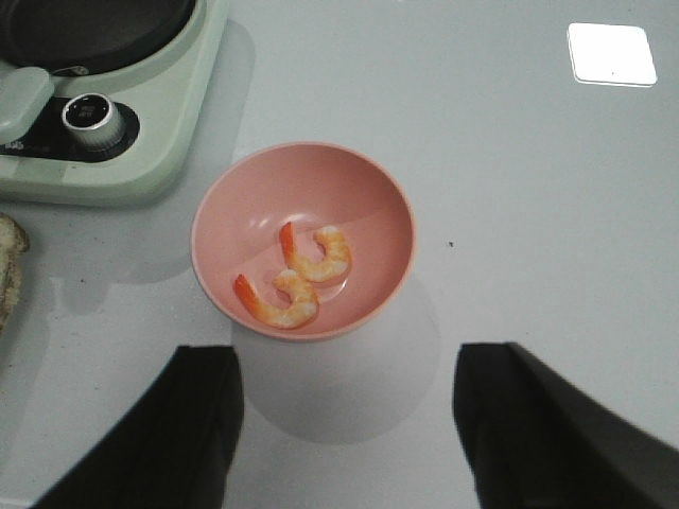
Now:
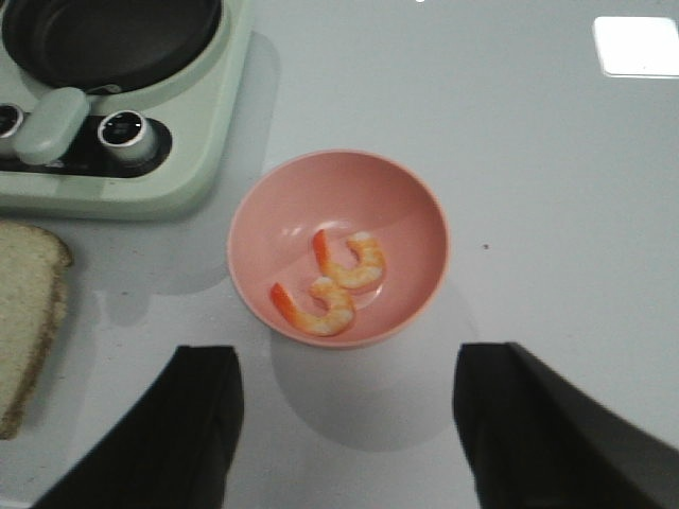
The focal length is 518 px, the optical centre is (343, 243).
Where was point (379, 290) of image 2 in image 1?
[344, 284]
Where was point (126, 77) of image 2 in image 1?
[93, 60]
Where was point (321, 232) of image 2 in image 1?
[289, 225]
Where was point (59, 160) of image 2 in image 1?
[20, 142]
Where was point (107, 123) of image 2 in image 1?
[72, 105]
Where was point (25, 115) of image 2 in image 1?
out of view
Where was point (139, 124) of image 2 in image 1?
[106, 108]
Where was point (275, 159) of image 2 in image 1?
[245, 150]
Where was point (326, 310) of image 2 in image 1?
[289, 302]
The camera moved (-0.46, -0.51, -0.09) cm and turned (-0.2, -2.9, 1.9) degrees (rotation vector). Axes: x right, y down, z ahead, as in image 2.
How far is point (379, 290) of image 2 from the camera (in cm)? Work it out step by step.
Match in image 1: (344, 284)
Lens distortion: small
With the camera's turn undone = (344, 284) rotated by (0.2, 2.9, -1.9) degrees = (372, 282)
Shift in y = 282 - 290 = -8 px, too small to triangulate
Depth by eye ≈ 34.2 cm
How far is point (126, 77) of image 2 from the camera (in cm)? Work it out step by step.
Match in image 1: (93, 60)
Lens distortion: small
With the camera's turn undone = (93, 60) rotated by (0.2, 2.9, -1.9) degrees = (119, 70)
Shift in x = 119 - 126 = -7 px, too small to triangulate
Depth by eye ≈ 37.1 cm
